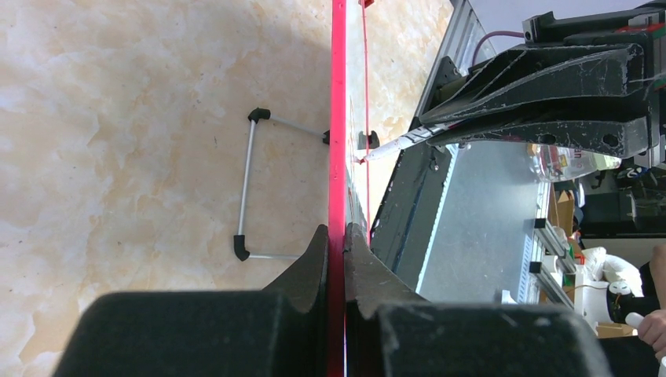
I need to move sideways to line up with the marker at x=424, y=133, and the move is 6.2 cm to the right.
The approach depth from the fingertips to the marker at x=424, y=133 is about 10.8 cm.
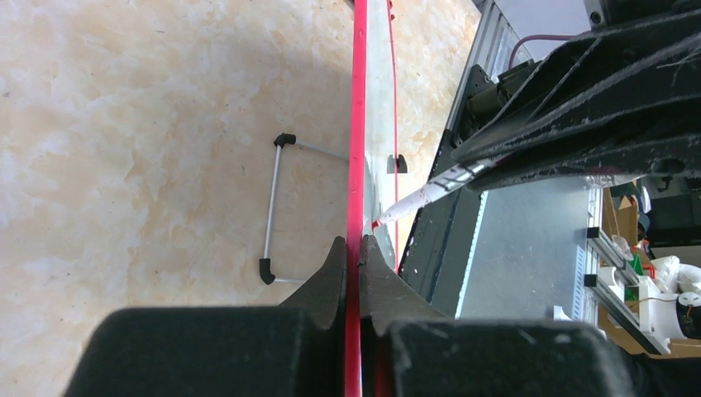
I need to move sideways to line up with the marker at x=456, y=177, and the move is 4.8 cm to the right.
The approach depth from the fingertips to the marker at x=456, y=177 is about 3.8 cm.
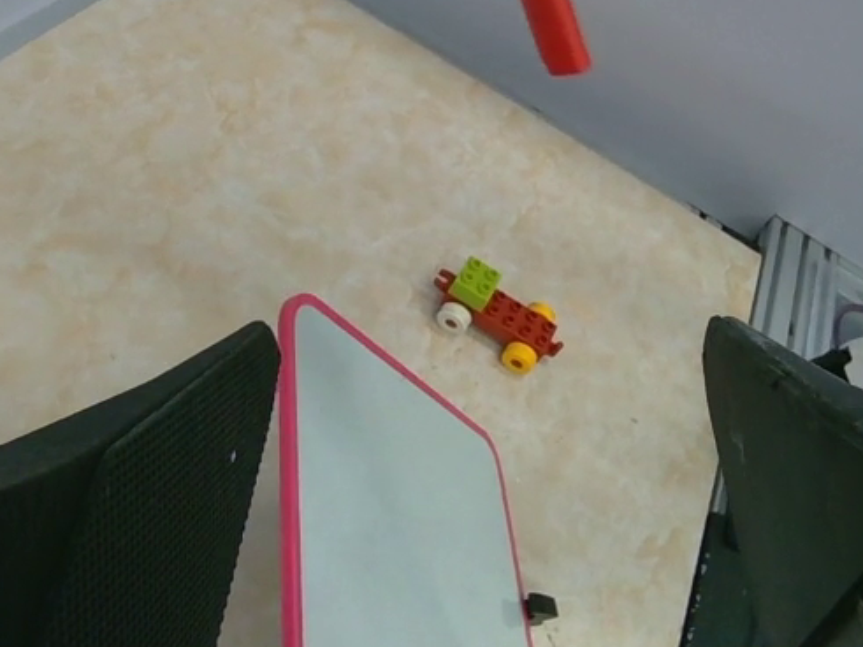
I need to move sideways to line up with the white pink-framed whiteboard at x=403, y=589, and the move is 4.0 cm to the left.
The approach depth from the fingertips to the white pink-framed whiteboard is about 2.0 cm.
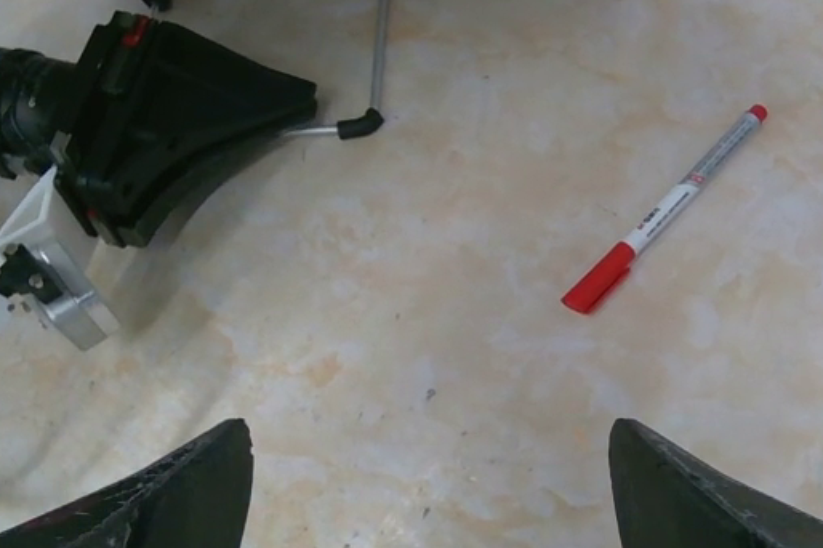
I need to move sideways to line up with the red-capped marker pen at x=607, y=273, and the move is 8.0 cm to the right.
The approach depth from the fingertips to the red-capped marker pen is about 15.9 cm.
